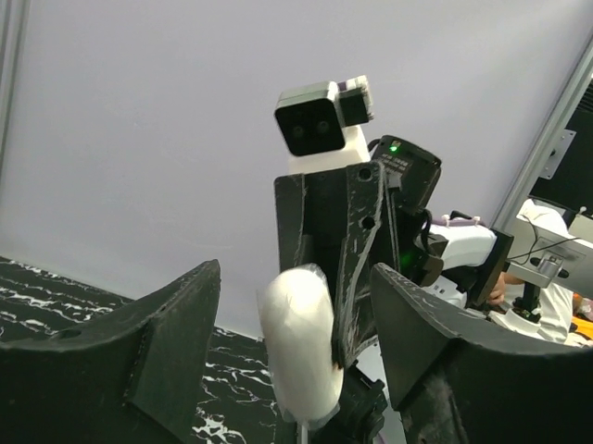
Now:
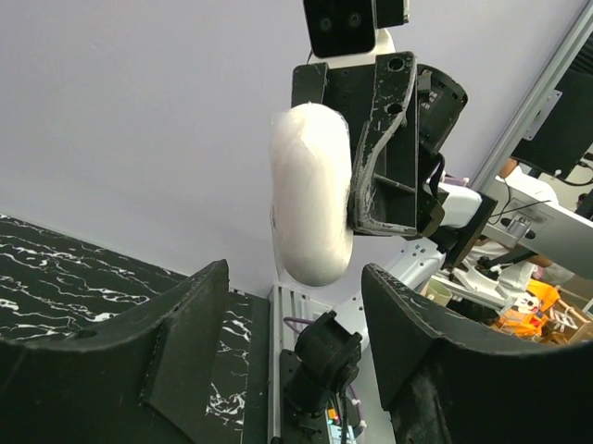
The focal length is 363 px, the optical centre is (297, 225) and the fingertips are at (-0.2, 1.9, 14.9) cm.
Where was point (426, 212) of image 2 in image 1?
[420, 266]
